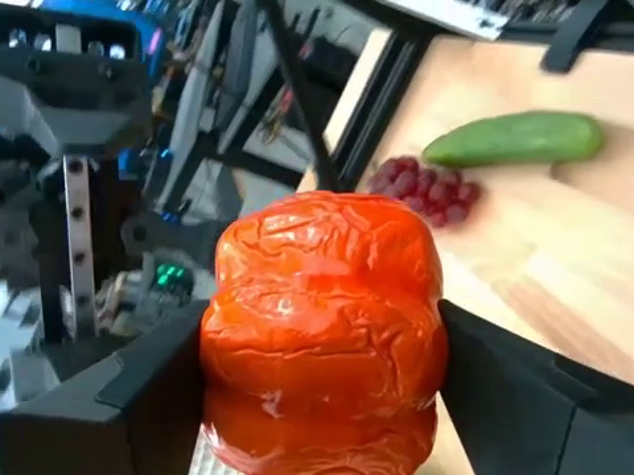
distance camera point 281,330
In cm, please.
Around 8.3 centimeters.
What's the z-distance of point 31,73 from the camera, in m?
Looks like 0.143 meters.
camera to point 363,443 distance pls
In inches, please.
Around 3.4 inches.
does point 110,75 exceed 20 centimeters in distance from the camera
no
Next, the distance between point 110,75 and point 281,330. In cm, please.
approx 13.2 centimeters
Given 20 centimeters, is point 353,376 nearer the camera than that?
yes
